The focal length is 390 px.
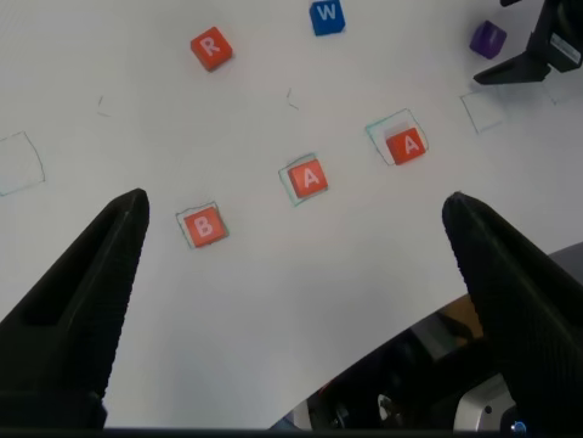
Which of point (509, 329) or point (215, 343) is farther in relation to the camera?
point (215, 343)

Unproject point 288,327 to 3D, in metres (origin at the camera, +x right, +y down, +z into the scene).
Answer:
(-0.004, 0.107, 0.387)

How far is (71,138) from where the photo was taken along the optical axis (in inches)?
13.80

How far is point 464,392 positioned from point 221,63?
426 mm

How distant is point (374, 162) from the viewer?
1.389 feet

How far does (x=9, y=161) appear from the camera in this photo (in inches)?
13.23

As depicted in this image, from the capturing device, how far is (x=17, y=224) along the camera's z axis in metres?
0.334

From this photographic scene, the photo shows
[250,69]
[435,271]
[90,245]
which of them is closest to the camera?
[90,245]

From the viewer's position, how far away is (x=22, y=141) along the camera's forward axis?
34.0cm

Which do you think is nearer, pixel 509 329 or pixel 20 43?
pixel 509 329

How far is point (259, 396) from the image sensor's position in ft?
1.229

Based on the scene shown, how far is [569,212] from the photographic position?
1.576 feet

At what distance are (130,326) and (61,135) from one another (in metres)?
0.189

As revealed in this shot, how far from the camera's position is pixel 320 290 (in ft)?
1.305

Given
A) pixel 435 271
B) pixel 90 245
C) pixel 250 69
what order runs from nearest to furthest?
pixel 90 245 < pixel 250 69 < pixel 435 271

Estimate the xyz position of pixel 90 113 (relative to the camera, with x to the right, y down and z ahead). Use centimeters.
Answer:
(-19.0, -9.9, 35.6)

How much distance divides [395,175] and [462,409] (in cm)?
25.3

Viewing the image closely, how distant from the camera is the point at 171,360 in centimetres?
35.7

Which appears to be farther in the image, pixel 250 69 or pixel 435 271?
pixel 435 271

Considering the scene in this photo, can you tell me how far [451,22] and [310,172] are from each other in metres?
0.254

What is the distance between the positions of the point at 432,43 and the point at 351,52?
100 millimetres

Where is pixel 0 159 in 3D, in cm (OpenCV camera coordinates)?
(-26.4, -5.3, 33.4)

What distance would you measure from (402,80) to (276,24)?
0.150 m
